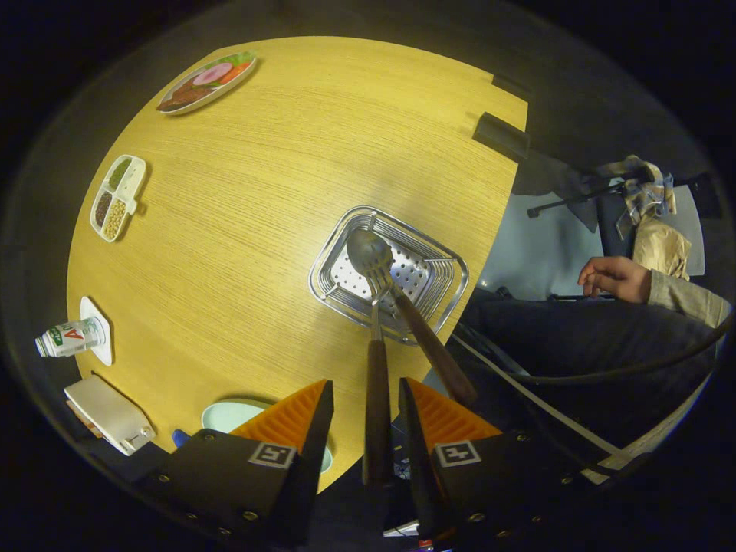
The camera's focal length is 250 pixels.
[request] Is the point at (310,248) farther from the camera than the point at (482,281), or is it the other way around?
[reply] the point at (482,281)
[request] Tell me the distance between the camera and the point at (221,220). [cm] Roughly is fine. Say it as you would aloud.
[reply] twenty-six centimetres
[request] which is nearer, the point at (515,435) or the point at (259,205)
[reply] the point at (515,435)
